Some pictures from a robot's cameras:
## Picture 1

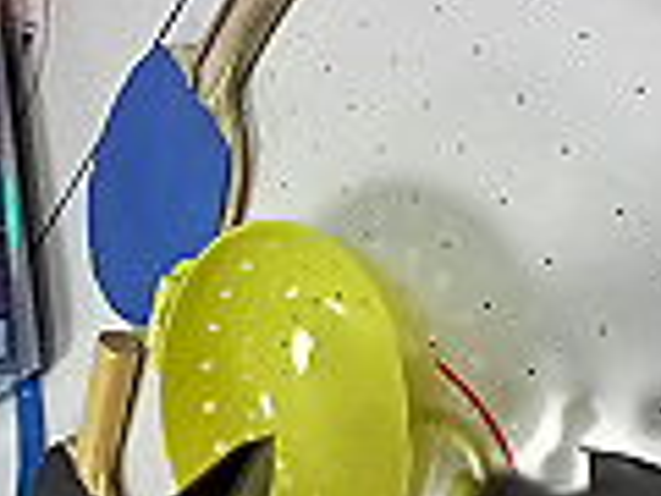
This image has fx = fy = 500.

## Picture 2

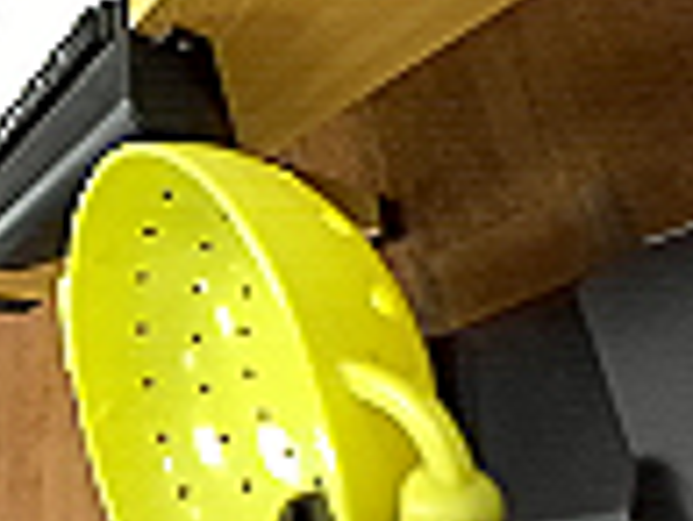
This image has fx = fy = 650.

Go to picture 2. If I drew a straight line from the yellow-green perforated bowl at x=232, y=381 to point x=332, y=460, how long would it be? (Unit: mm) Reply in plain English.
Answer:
Straight line: 107 mm.
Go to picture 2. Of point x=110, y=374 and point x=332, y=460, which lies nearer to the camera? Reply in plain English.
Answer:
Looks like point x=332, y=460.
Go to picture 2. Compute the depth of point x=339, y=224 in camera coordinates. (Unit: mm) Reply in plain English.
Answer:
Looks like 169 mm.
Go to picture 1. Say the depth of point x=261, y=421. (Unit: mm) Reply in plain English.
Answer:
Approximately 215 mm.
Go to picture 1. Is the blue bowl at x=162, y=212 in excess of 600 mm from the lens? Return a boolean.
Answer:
false
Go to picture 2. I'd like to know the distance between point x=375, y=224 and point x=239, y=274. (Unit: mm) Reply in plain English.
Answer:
Just about 907 mm.
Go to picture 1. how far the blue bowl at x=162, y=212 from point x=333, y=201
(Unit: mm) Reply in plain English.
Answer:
About 124 mm apart.
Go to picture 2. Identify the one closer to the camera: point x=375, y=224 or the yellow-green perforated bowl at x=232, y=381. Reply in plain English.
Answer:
The yellow-green perforated bowl at x=232, y=381 is the nearer one.
